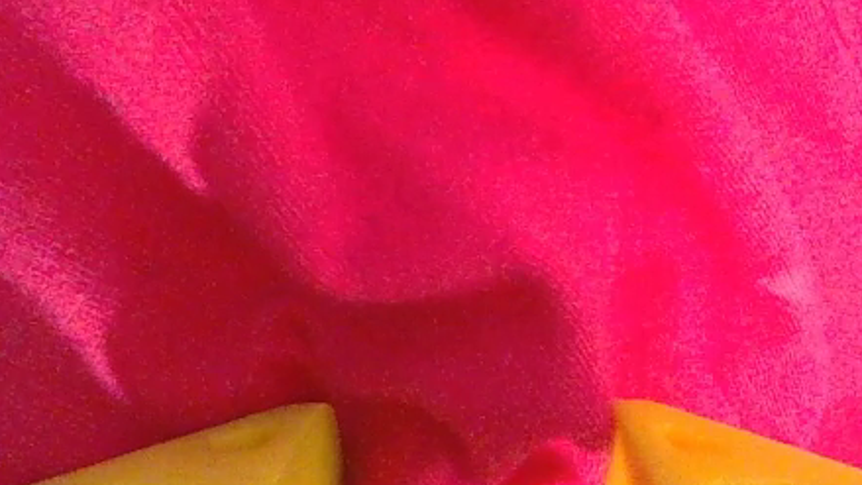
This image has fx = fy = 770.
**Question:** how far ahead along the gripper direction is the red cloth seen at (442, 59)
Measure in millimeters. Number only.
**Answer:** 20

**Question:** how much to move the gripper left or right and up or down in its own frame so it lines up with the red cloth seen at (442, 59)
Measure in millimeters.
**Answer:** 3 to the left; 42 up

